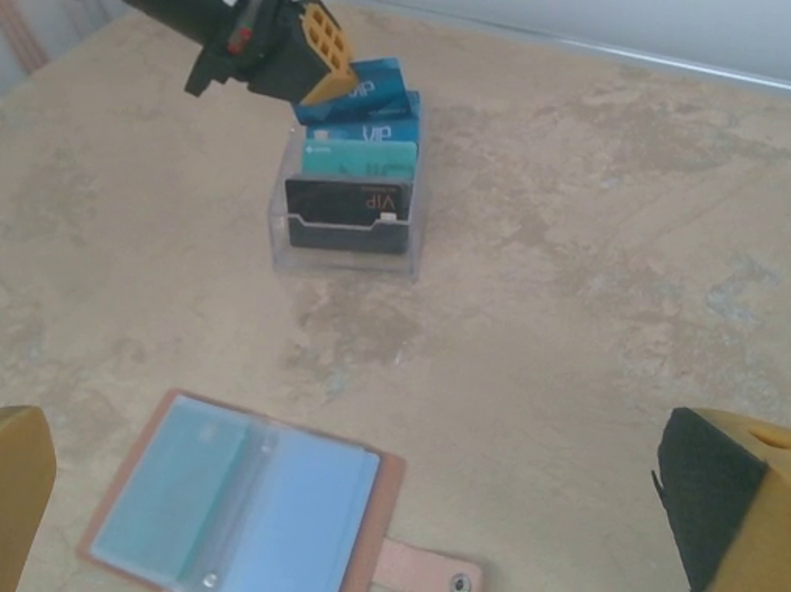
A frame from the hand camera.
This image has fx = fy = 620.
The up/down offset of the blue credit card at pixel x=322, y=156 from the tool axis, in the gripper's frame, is 9.4 cm down.
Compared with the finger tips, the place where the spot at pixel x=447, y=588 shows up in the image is lower.
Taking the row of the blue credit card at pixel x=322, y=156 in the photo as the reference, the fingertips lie below it.
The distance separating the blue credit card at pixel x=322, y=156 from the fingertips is 37.0 cm.
